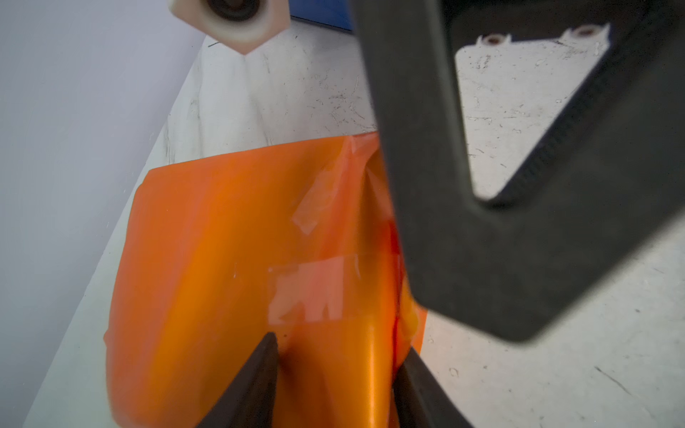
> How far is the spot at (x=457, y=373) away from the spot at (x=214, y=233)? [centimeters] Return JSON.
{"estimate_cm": 15.1}
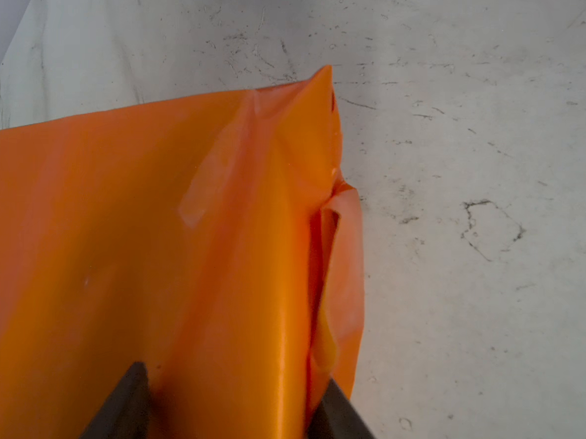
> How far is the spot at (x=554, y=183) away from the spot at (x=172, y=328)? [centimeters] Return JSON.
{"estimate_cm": 16.5}
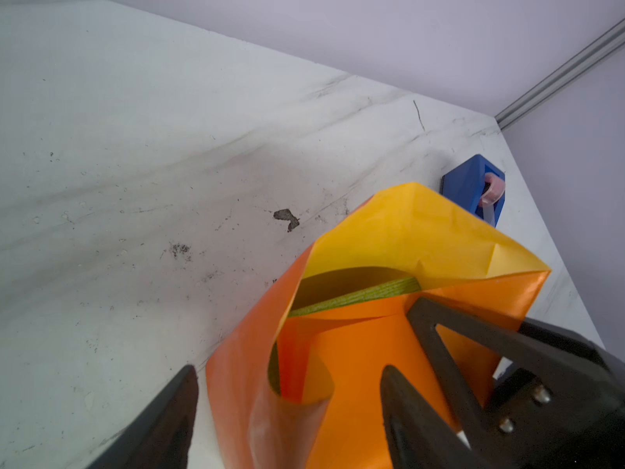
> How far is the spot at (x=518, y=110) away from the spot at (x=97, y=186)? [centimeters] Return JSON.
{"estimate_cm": 85.3}
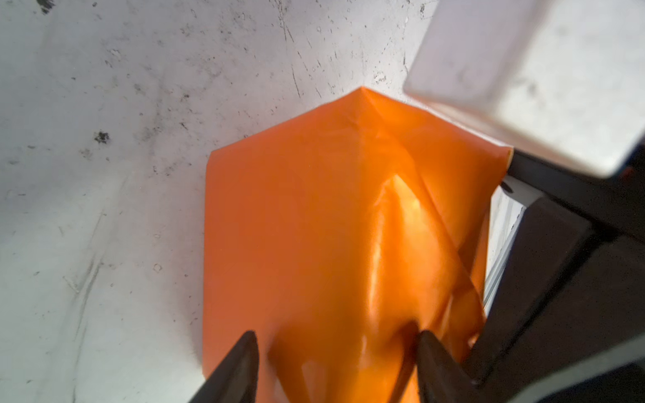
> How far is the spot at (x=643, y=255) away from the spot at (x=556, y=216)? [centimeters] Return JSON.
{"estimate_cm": 2.1}
